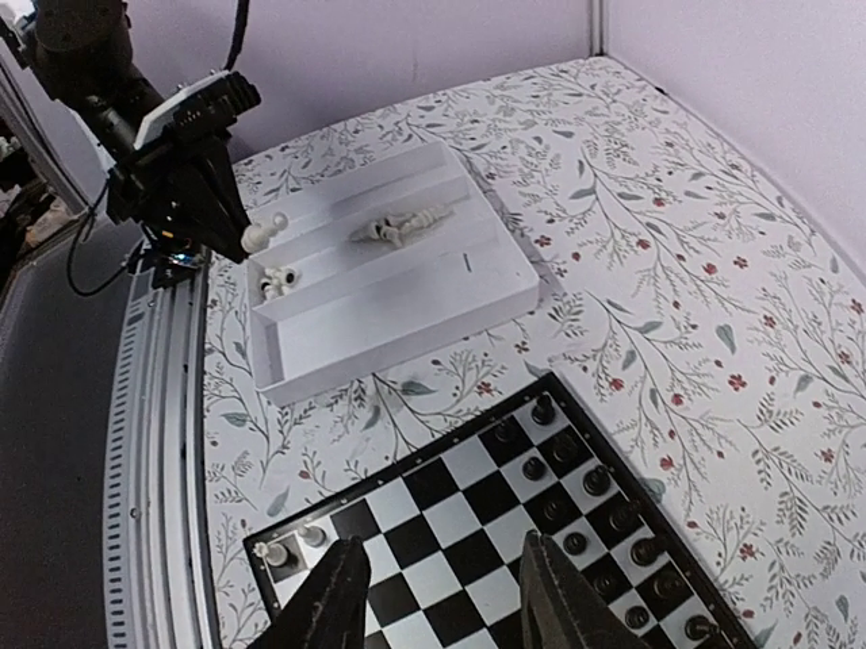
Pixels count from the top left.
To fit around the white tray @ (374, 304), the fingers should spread 26.7 cm.
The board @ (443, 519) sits 30.5 cm from the camera.
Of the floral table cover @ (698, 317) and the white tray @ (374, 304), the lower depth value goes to the floral table cover.
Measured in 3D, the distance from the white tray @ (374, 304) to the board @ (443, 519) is 22.2 cm.
